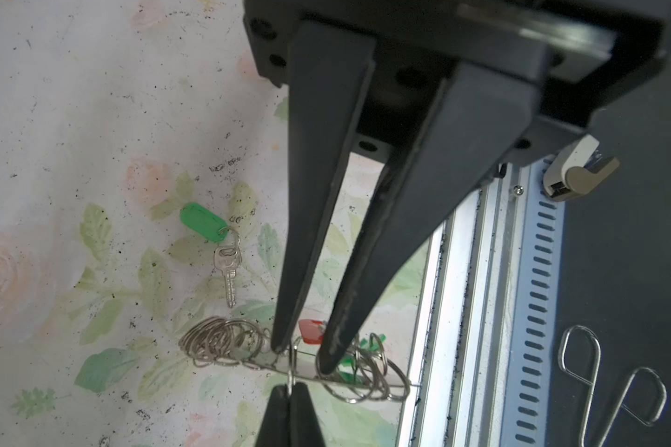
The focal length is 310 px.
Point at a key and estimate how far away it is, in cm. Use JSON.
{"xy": [229, 256], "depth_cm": 29.5}
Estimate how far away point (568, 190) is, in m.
0.300
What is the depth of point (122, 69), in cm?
32.6
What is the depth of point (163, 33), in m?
0.335
